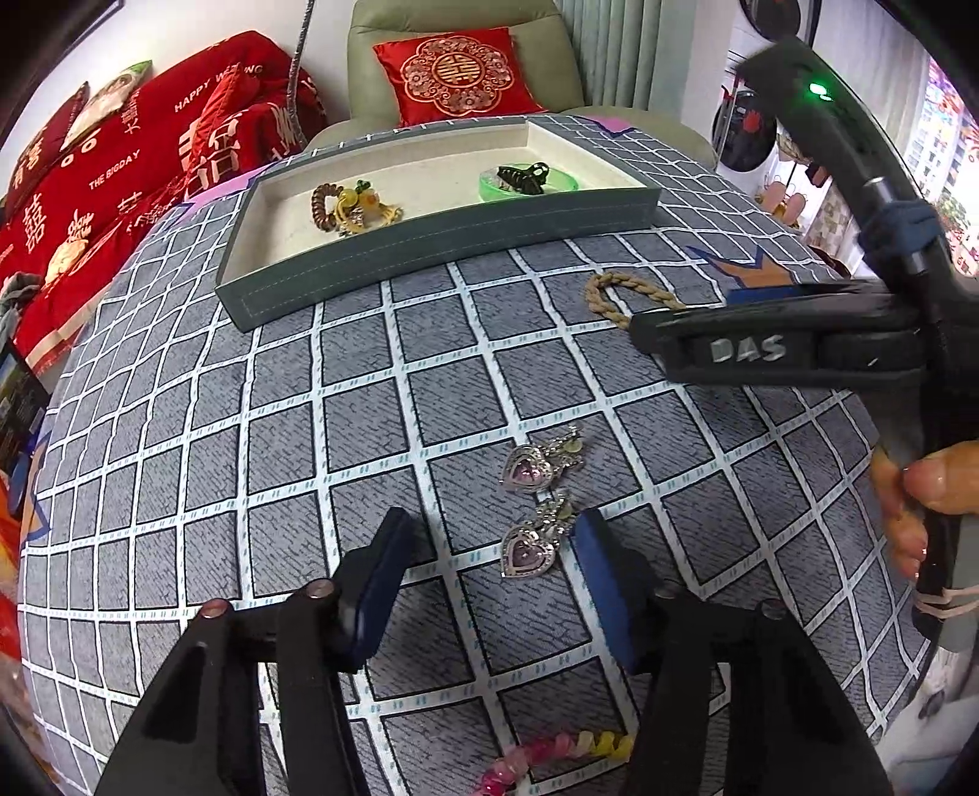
Moving the cream tray near (280, 264) away from the photo's centre by pushing: which side is the pusher on, left or right?
Answer: right
Does the left half of the photo contain more or less of the cream tray near (280, 264) than the right half?
Answer: more
